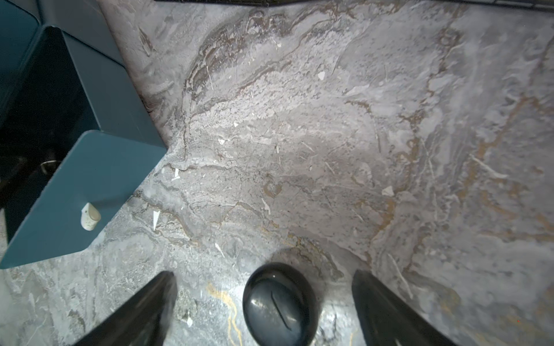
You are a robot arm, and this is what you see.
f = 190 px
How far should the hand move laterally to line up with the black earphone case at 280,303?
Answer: Roughly 0.8cm right for the black earphone case at 280,303.
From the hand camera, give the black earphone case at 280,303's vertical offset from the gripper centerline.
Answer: Shift 3.1cm down to line up.
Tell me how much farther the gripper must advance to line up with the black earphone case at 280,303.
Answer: 0.8cm or so.
